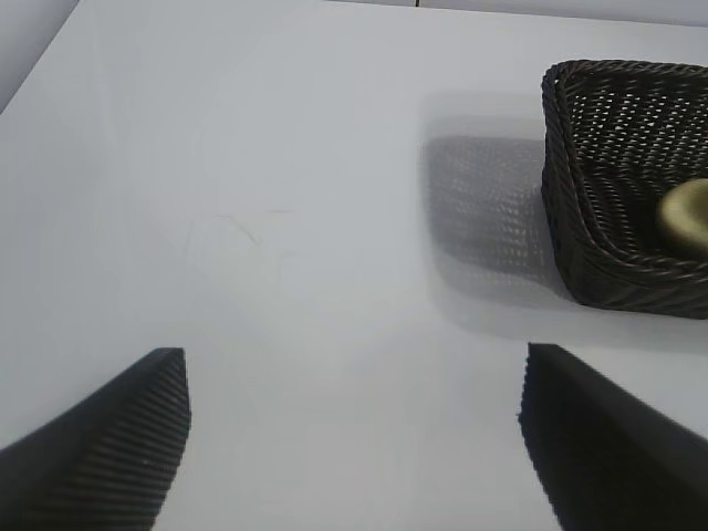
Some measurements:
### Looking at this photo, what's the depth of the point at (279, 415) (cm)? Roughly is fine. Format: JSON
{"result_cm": 35}

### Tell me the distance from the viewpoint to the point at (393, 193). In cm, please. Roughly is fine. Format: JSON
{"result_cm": 48}

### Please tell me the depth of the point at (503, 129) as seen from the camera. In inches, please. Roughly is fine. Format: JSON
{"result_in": 21}

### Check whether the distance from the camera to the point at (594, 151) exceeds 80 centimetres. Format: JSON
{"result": false}

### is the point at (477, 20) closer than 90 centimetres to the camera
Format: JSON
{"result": true}

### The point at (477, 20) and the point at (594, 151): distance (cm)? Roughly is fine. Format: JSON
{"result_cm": 25}

